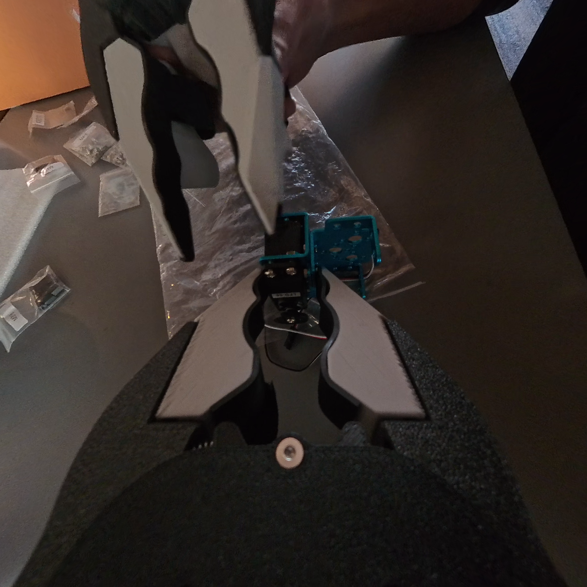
depth to pixel column 35, row 39: 269mm
greater camera distance (the blue metal bracket at pixel column 287, row 251, the orange box at pixel column 38, row 47): The orange box
pixel column 35, row 93 observed depth: 312mm
estimated depth of pixel column 168, row 173: 121mm
pixel column 41, row 338 camera depth: 188mm
the orange box at pixel column 38, row 47–pixel column 385, row 185 distance: 412mm
